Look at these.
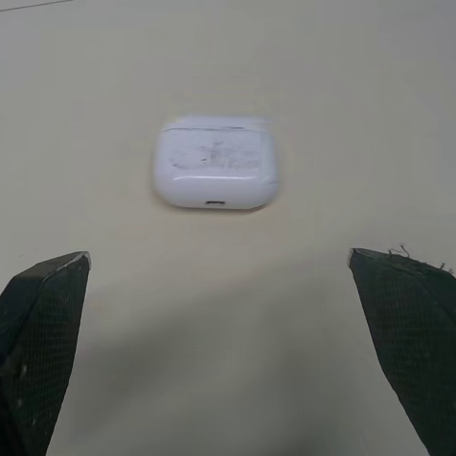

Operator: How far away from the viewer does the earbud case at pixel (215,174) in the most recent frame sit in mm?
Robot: Maybe 141 millimeters.
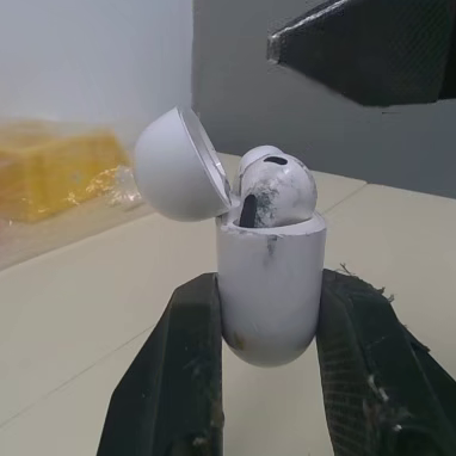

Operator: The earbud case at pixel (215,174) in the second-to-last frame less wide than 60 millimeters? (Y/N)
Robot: Y
